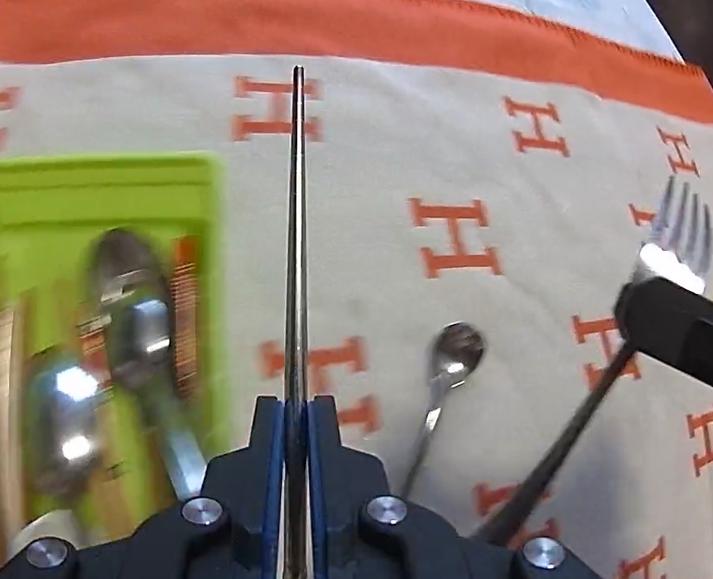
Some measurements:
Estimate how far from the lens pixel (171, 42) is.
25.4 cm
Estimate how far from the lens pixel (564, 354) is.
26.2 cm
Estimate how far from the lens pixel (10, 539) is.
15.3 cm
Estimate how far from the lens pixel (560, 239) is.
28.6 cm
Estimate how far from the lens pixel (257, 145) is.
24.9 cm
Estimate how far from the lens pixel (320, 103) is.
26.8 cm
